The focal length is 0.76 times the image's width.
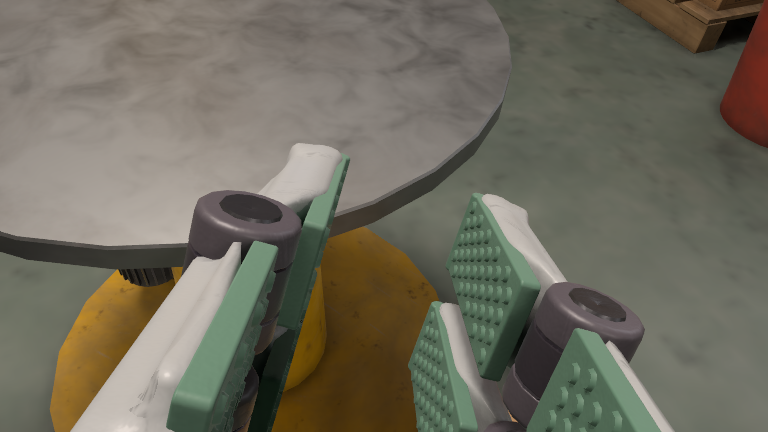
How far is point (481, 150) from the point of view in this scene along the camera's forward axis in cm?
161.1

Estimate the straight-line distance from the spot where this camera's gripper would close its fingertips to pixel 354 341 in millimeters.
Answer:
981

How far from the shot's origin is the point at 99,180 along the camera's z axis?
1.471ft

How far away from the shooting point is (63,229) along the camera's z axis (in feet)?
1.35

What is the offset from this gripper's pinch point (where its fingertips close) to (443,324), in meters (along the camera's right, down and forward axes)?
(0.015, 0.007, 0.010)

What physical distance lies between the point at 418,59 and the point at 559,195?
995 mm

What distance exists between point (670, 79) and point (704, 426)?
1.25 meters

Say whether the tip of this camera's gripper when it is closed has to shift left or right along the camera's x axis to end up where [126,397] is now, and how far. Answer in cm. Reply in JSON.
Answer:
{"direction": "left", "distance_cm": 2.3}

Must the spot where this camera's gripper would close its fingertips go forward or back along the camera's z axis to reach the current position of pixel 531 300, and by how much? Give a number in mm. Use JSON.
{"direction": "back", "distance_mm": 31}

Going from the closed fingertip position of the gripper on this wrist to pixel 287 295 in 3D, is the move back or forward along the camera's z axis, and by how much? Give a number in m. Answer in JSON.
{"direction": "back", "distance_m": 0.032}

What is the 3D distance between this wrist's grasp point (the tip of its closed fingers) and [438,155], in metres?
0.37

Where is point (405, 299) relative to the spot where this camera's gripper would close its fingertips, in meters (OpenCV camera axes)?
(0.044, 0.148, 1.043)

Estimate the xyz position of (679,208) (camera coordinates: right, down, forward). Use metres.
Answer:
(0.752, -0.019, 1.489)

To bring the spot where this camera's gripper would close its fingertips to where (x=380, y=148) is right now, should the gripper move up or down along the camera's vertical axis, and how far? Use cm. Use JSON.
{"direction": "up", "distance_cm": 7.6}

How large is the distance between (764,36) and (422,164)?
154.5cm

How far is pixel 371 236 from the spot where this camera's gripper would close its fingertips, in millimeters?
1165

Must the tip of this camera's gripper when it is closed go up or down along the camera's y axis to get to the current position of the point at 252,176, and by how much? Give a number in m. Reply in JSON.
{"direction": "up", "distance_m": 0.050}

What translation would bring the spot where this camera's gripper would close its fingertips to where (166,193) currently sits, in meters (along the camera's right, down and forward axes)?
(-0.164, -0.036, 0.315)

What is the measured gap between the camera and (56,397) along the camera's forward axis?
3.254 ft

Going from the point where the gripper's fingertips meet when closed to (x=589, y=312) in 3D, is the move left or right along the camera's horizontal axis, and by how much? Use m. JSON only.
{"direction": "right", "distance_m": 0.032}
